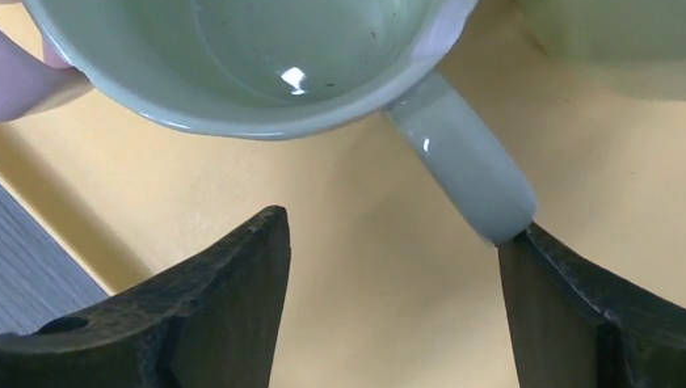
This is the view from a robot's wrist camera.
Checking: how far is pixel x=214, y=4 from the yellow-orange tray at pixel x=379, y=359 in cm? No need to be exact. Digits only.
12
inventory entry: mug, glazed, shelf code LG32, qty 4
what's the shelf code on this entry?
the shelf code is LG32.
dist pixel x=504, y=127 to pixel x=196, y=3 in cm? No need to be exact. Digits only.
10
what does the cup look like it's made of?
it looks like glazed ceramic.
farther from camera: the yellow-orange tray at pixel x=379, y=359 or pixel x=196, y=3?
yellow-orange tray at pixel x=379, y=359
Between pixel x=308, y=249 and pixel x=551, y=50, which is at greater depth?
pixel x=308, y=249
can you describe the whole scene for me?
a pale greenish cup with a stubby handle sits at the top of the view over a yellowish tan surface with a raised edge. two dark gripper fingers reach in from the bottom, the right one close to the tip of the handle. there's a bit of something light purple at the left, a blurry green object at the top right, and a dark grey surface in the lower left corner.
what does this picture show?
a close-up from a gripper camera shows two dark gripper fingers near the handle of a pale green cup on a tan tray.
